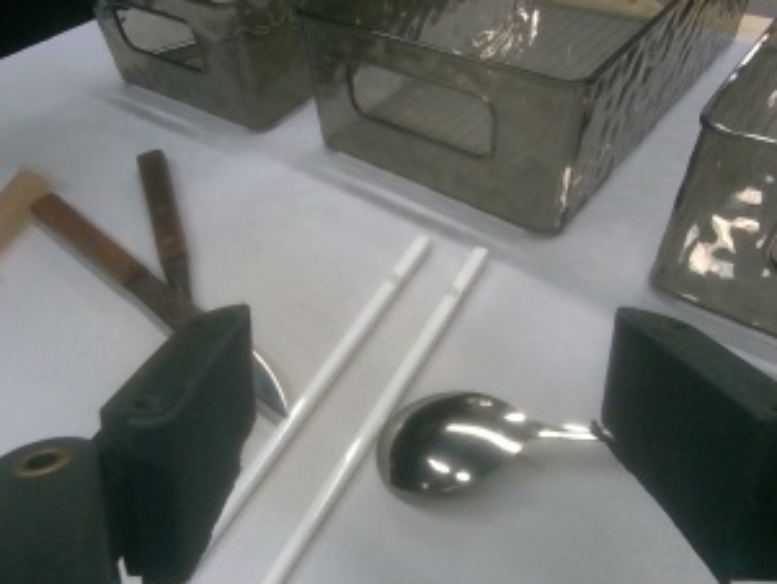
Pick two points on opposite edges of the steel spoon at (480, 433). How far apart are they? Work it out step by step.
True size ~ 2.8 cm
Opposite edges: (464, 391), (493, 468)
Apparent size = sqrt((493 - 464)**2 + (468 - 391)**2) = 82 px
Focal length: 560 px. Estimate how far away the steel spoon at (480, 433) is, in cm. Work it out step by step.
Distance from the camera = focal length * true size / apparent size = 560 * 2.8 / 82 = 19.1 cm
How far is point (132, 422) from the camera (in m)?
0.064
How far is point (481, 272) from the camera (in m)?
0.251
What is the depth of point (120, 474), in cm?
6.5
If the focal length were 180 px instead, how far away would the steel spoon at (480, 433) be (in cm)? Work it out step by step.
Distance from the camera = focal length * true size / apparent size = 180 * 2.8 / 82 = 6.1 cm
